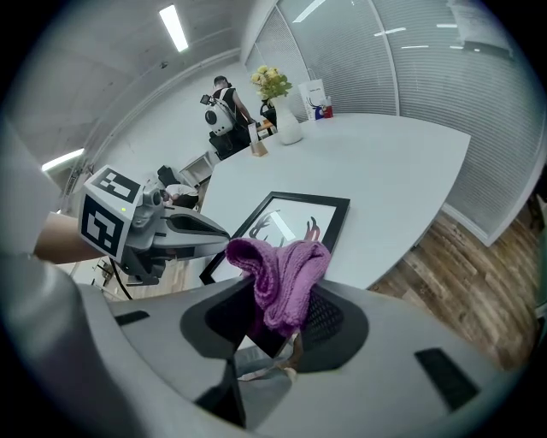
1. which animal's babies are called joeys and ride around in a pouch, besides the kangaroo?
the koala, for one
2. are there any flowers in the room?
yes, in a white vase
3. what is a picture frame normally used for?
it's used to display and protect a photo or piece of art.
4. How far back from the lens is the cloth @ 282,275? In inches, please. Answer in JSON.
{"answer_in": 3.5}
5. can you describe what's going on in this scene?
a gripper is holding a purple cloth over a black picture frame on a white table, and another gripper with black-and-white markers is off to the left. a vase of yellow flowers and a few small items sit further along the table. someone wearing a backpack-like device stands in the background of the bright office-like room.
